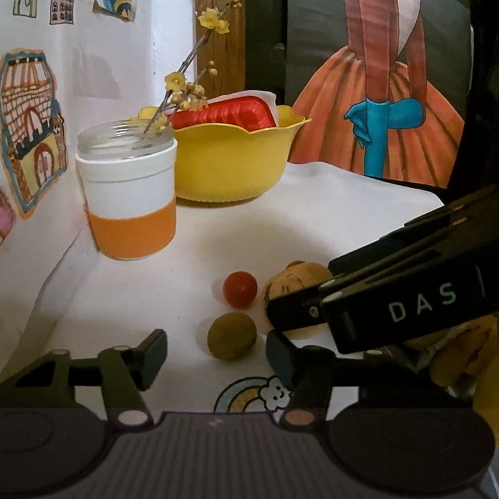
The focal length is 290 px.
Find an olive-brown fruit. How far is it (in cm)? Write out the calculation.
Location: (232, 335)
Edges: (207, 336), (256, 336)
Span in pixels = 256 − 207 = 49 px
Real span ≈ 2.9 cm
Depth = focal length × real span / span in pixels = 290 × 2.9 / 49 = 17.2 cm
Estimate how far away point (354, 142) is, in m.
0.627
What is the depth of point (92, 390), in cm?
14.4
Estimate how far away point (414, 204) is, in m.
0.356
